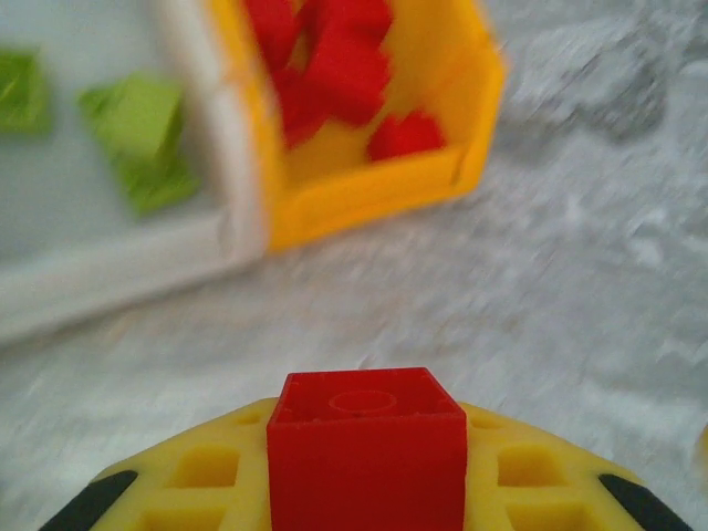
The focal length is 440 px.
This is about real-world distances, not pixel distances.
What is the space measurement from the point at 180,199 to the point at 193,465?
170mm

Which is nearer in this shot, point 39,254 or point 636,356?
point 39,254

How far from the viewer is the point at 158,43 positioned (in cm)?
22.2

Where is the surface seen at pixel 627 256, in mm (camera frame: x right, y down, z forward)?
(191, -7, 307)

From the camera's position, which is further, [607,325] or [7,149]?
[607,325]

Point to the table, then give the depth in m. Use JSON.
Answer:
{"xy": [553, 333], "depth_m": 0.274}

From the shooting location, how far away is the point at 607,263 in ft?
0.98

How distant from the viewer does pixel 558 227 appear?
11.47 inches

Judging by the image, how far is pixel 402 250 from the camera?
0.824 ft

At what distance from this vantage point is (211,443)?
70mm

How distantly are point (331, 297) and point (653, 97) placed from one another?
1.040 ft

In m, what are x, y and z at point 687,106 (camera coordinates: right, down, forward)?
(0.274, -0.133, 0.359)

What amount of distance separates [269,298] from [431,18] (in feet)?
0.53

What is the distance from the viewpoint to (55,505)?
17.9 centimetres

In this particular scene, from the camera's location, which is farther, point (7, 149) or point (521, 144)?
point (521, 144)

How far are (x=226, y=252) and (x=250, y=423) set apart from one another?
0.381 ft

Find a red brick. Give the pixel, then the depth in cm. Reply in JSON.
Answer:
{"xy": [365, 444], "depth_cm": 5.9}

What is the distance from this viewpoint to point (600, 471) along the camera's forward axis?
0.06 meters

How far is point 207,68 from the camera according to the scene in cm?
15.2
